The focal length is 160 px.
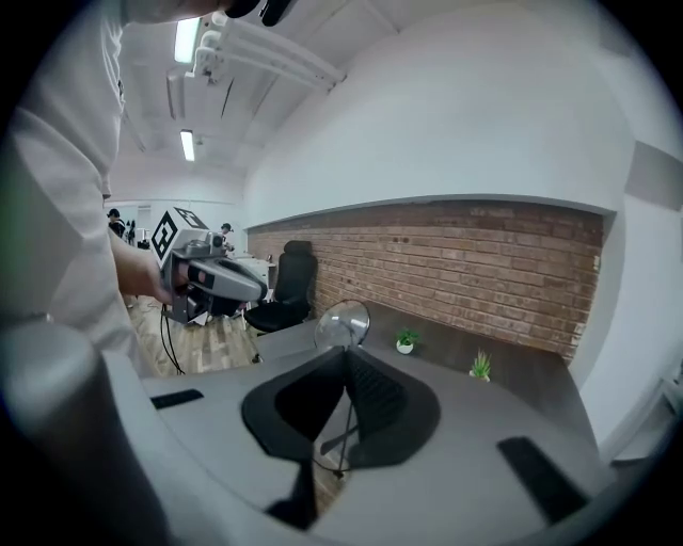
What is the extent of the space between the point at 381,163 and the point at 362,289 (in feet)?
2.908

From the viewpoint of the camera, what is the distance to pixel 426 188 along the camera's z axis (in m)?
0.708

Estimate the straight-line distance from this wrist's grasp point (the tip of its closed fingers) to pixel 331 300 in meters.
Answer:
1.447

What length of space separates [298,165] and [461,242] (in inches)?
69.68

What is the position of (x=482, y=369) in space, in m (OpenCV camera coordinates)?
(0.409, 0.307, 0.347)

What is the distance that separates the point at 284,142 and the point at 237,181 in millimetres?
2965

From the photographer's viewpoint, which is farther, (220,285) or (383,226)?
(383,226)

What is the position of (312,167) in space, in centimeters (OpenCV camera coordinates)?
(-33.2, -96.8, 140.9)

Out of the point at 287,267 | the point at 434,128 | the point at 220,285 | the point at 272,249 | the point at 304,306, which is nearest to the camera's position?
the point at 220,285

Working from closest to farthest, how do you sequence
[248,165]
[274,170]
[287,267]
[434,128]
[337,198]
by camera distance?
[434,128]
[337,198]
[287,267]
[274,170]
[248,165]

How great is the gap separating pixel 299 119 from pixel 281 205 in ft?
3.883

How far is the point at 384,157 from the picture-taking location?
0.850 meters

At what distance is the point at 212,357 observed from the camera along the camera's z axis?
121.5 centimetres

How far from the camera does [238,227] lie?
407.2 centimetres

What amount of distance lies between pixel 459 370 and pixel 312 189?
163.9 centimetres

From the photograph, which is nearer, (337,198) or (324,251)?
(337,198)

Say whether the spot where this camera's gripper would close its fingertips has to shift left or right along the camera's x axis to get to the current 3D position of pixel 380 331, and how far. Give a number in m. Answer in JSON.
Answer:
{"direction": "right", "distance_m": 0.171}

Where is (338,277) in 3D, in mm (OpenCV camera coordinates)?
(-66, 94, 1423)

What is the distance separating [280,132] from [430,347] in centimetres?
328.9

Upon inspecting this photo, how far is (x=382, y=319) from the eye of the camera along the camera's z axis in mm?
861

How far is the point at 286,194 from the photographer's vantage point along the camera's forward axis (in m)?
1.825

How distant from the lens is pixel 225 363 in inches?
47.15

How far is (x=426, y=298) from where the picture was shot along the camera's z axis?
2.881 feet

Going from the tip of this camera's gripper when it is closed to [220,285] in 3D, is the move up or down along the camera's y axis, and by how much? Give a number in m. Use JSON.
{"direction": "up", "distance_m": 0.031}

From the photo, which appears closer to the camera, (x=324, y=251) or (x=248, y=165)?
(x=324, y=251)

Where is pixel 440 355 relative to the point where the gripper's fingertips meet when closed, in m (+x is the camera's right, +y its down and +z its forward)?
(0.375, 0.295, 0.427)

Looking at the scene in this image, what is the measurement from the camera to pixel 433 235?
2.726 ft
